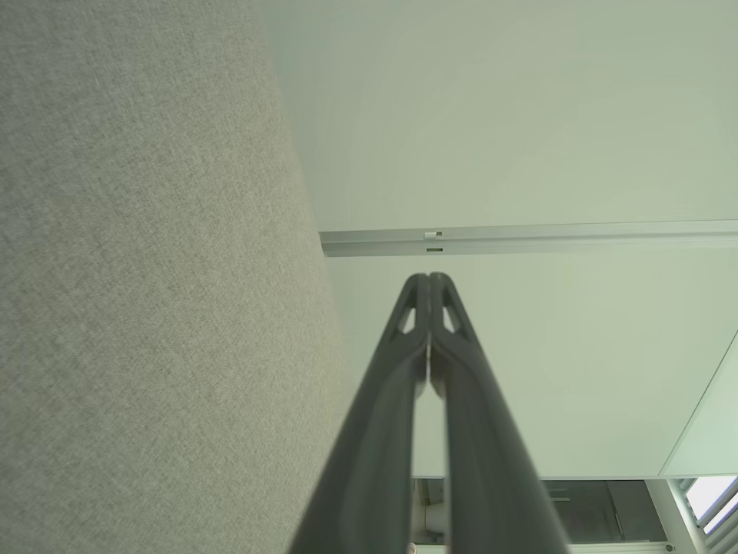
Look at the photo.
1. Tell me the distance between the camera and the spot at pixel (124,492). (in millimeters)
177
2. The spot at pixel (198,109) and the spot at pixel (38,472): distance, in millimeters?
186
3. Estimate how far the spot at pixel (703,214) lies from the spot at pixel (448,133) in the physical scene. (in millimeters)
473
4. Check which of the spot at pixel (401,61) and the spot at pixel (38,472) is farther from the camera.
spot at pixel (401,61)
